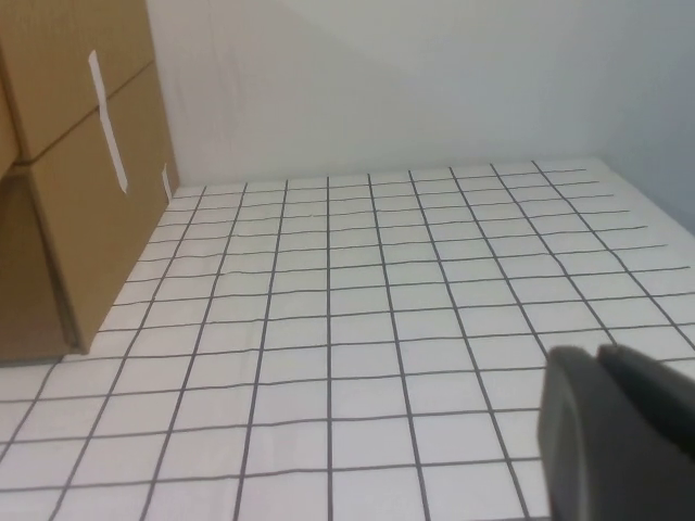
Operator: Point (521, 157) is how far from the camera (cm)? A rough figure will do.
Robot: Depth: 76 cm.
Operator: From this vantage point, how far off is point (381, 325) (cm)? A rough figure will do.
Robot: I'd say 48 cm.
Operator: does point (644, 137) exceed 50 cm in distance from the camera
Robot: yes
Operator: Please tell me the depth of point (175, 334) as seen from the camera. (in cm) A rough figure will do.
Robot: 48 cm from the camera.
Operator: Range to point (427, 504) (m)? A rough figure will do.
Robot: The depth is 0.33 m.
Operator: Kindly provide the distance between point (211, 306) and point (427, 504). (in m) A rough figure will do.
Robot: Estimated: 0.25 m.
